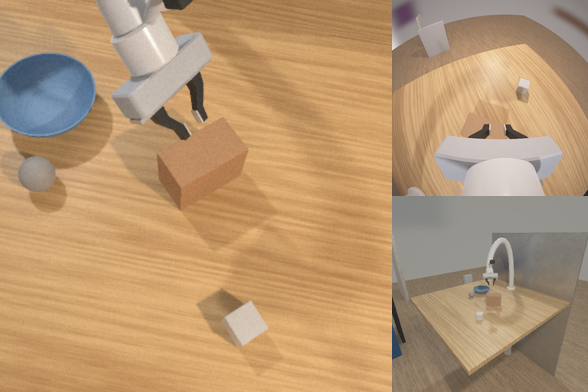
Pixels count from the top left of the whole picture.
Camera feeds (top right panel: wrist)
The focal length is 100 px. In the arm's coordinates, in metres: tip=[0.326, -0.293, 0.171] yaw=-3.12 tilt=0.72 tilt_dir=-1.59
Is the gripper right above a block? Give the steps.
Block: at (523, 86)
Where the gripper would land if lowered straight down: (493, 132)
Gap right in the picture ≈ 0.113 m
Gap up in the picture ≈ 0.177 m
Picture right, in the arm's axes = (cos(yaw), sin(yaw)) = (cos(-3.12), sin(-3.12)) = (-1.000, -0.022)
Picture up, in the arm's axes = (-sin(yaw), cos(yaw)) = (0.022, -1.000)
Move = gap right · picture right + gap up · picture up = 0.113 · (-1.000, -0.022) + 0.177 · (0.022, -1.000) = (-0.109, -0.179) m
Target = tip + move = (0.326, -0.293) + (-0.109, -0.179) = (0.217, -0.472) m
Distance to move = √((-0.109)² + (-0.179)²) = 0.210 m
Lined up (within 0.02 m)? 0.210 ≥ 0.02, so no
